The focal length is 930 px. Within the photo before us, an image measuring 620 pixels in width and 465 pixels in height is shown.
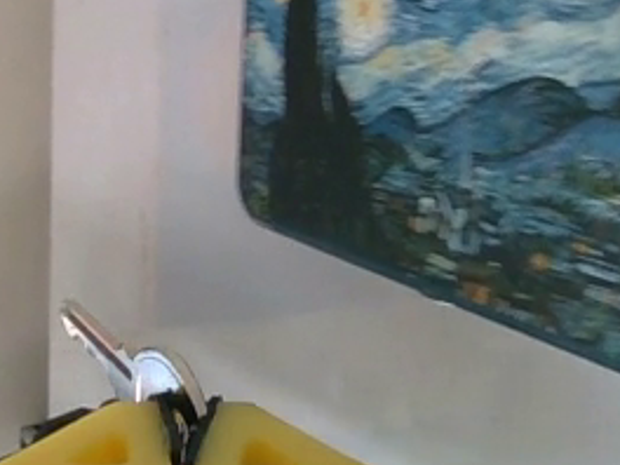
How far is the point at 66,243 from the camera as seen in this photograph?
683mm

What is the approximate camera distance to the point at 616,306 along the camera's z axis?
6.36 inches

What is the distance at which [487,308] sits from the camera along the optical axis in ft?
0.616

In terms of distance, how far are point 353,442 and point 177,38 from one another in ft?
0.778

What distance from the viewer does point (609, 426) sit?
26.2 cm

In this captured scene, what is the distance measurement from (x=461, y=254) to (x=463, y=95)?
0.105 ft

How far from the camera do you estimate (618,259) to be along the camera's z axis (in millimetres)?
160

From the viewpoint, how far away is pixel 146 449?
8.2cm

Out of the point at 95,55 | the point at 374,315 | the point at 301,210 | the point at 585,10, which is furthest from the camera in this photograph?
the point at 95,55

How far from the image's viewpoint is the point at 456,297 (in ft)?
0.639

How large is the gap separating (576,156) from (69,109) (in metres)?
0.553

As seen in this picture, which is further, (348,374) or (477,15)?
(348,374)

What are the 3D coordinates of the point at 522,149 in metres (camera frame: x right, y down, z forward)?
(0.039, -0.016, 0.176)

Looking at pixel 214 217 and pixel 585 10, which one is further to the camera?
pixel 214 217

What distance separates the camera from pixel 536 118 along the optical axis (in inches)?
6.81

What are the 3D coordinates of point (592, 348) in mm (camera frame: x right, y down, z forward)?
(47, 19, 167)

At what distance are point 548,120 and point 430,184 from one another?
3.5 cm

